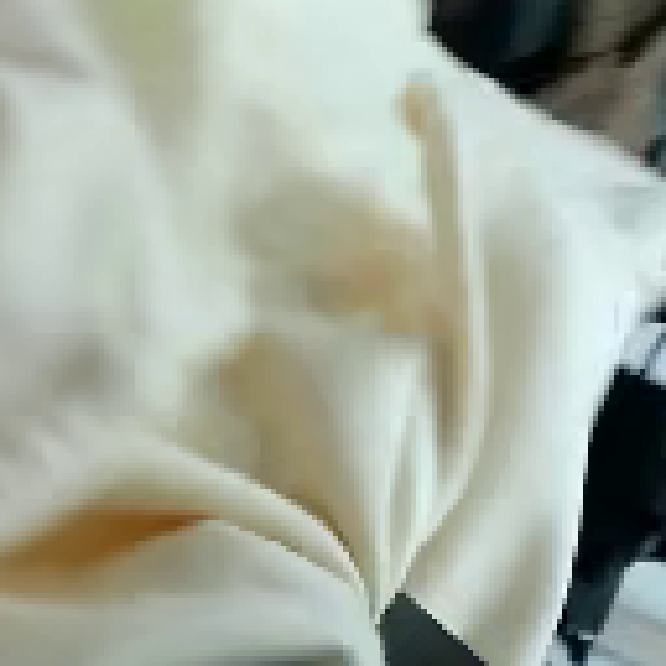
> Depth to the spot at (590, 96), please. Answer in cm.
90.7 centimetres
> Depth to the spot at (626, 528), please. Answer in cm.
201.2 centimetres
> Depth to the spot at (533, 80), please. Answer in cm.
88.4 centimetres
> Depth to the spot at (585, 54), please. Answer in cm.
87.5 centimetres
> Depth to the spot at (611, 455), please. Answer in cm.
195.7 centimetres
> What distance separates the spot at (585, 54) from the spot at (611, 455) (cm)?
117.8 centimetres
